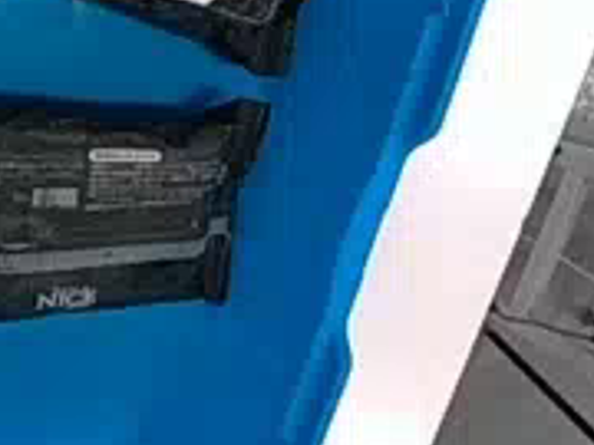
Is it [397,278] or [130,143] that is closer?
[130,143]

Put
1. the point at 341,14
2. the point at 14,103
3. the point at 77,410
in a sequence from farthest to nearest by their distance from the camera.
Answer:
the point at 77,410 > the point at 341,14 > the point at 14,103

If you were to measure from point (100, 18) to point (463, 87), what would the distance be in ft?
0.640

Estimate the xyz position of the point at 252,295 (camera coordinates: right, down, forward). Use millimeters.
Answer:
(-19, 29, 293)

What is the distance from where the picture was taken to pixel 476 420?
2.053 metres

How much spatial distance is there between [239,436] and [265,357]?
36 mm

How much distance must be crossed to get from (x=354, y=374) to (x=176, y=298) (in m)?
0.155

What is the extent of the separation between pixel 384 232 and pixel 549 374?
198.3cm

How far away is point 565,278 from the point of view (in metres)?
2.016

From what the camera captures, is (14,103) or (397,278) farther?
(397,278)

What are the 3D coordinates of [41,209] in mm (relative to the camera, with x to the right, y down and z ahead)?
(-85, -4, 230)

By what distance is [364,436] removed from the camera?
438mm

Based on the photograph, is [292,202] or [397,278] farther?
[397,278]

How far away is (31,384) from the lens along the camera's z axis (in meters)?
0.289

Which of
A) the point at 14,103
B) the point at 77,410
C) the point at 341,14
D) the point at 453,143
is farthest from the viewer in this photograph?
the point at 453,143

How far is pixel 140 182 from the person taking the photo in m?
0.251

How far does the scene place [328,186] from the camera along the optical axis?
0.266 m

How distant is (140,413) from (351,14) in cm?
19.9

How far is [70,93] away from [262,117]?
74 millimetres

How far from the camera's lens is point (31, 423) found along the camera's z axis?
0.973 feet

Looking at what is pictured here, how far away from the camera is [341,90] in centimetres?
26.2

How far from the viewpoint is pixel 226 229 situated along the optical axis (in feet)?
0.945

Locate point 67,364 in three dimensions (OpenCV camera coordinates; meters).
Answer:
(-0.096, 0.059, 0.295)
